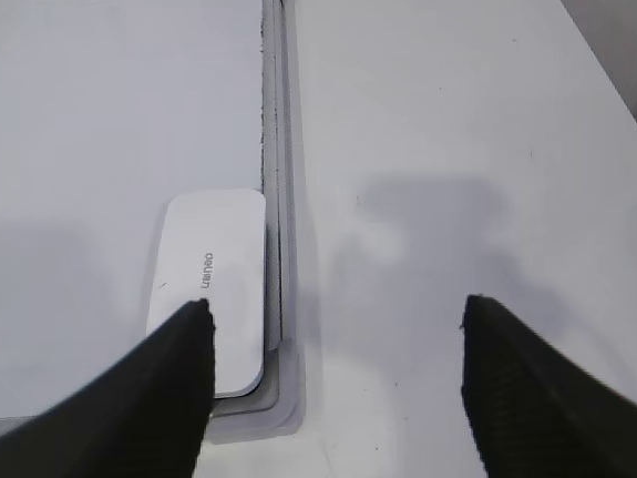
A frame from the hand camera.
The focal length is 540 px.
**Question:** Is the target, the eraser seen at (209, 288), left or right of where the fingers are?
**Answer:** Left.

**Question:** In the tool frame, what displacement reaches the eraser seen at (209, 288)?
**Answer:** Left 67 mm / down 85 mm / forward 157 mm.

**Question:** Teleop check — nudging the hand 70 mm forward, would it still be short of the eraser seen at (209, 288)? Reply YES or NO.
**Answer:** YES.

